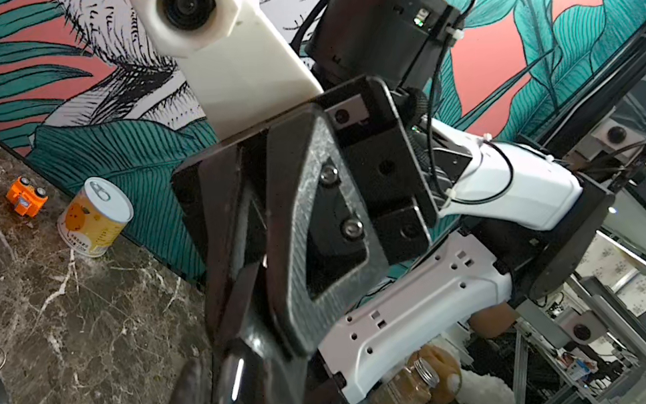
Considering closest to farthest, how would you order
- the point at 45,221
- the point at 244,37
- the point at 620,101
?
the point at 244,37 < the point at 45,221 < the point at 620,101

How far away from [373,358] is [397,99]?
0.939ft

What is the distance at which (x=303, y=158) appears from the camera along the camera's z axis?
152 mm

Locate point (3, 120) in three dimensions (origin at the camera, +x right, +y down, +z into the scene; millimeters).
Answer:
(-493, -112, 603)

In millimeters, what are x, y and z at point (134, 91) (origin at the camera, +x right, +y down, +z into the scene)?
(-289, -156, 633)

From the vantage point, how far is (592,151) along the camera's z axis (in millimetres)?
816

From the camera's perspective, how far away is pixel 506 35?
733 mm

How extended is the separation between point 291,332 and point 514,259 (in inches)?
15.47

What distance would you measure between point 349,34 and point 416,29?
3.4 centimetres

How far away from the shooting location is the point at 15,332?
39.6 cm

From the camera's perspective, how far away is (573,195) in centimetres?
44.8

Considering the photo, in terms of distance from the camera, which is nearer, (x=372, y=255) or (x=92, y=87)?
(x=372, y=255)

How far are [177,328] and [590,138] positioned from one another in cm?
68.7

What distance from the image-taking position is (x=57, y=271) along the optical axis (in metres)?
0.484

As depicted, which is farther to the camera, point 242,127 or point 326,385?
point 326,385

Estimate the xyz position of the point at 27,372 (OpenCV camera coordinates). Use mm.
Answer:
(-266, 144, 384)

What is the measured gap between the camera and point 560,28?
749 millimetres

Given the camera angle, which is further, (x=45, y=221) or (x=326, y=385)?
(x=45, y=221)

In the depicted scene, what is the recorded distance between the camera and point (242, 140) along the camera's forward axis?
17.8 cm

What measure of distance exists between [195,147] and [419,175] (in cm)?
56.3

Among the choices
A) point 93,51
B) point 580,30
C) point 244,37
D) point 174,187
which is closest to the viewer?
point 244,37

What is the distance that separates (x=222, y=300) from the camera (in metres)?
0.125

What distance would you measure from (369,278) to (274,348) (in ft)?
0.202
